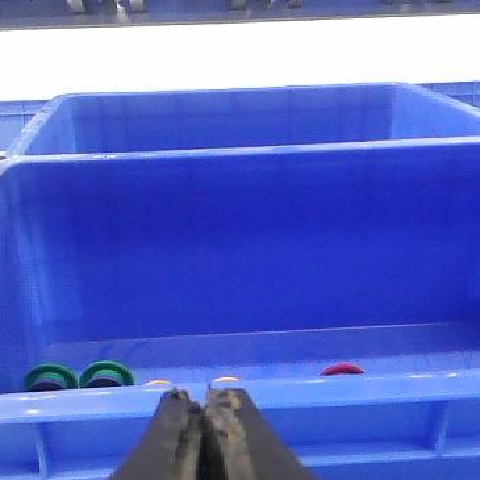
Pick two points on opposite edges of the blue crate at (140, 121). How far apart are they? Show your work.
True size ≈ 42.3 cm
Opposite edges: (28, 126), (476, 109)
Size in the image = √((476 - 28)² + (126 - 109)²) = 448 px
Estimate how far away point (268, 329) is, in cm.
54.8
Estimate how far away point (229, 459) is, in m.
0.088
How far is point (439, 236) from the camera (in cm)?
52.2
